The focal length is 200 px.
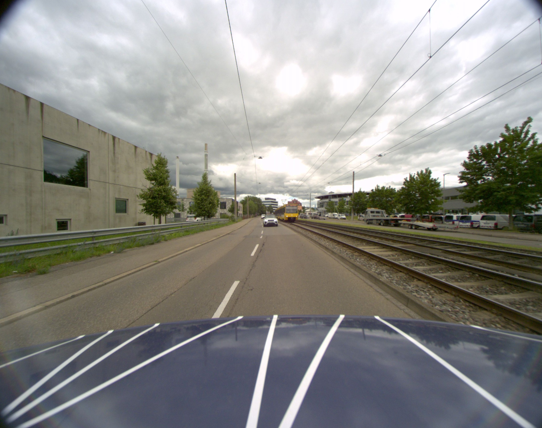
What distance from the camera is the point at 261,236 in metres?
15.3

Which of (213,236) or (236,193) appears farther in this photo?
(236,193)

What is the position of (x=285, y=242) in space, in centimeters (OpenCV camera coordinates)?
(93, 179, 1222)

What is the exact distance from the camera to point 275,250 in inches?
364

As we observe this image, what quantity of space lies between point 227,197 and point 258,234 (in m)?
53.0

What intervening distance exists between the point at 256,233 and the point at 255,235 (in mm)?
1720

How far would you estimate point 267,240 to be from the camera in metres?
12.9

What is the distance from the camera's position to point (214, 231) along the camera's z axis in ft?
68.5

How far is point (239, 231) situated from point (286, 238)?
757 cm

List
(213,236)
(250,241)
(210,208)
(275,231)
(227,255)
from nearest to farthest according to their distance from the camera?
(227,255), (250,241), (213,236), (275,231), (210,208)

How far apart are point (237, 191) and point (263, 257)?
44.8m

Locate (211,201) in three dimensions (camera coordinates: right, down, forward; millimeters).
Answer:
(-8042, -1722, 27062)

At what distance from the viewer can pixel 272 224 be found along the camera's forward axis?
25.8m

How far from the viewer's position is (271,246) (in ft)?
33.7

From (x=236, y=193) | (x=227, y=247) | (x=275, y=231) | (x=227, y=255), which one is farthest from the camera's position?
(x=236, y=193)

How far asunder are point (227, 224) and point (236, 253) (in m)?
20.8

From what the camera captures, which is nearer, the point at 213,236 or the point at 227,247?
the point at 227,247

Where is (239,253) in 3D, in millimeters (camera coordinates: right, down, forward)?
(-1437, 1797, 8971)

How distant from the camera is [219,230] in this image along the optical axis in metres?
20.6

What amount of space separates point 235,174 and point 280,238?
3958 cm

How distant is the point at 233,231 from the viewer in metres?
20.5

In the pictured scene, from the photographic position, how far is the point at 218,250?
10.3 m

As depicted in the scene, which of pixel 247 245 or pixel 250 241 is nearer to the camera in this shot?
pixel 247 245
